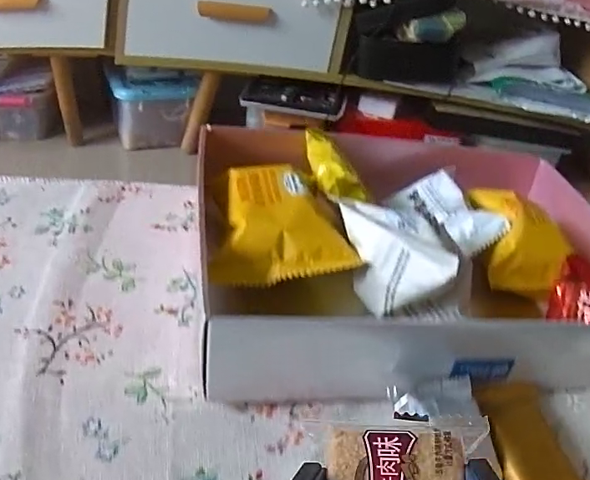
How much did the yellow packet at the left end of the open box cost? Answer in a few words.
Can't tell from the photo
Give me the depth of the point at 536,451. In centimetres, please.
24.2 centimetres
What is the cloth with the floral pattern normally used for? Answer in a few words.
Covering a surface
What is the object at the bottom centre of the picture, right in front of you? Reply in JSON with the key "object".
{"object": "packaged snack in a clear wrapper with a dark red label"}
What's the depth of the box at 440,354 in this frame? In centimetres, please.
26.3 centimetres
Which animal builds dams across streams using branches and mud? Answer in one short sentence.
Beavers build dams from branches and mud.
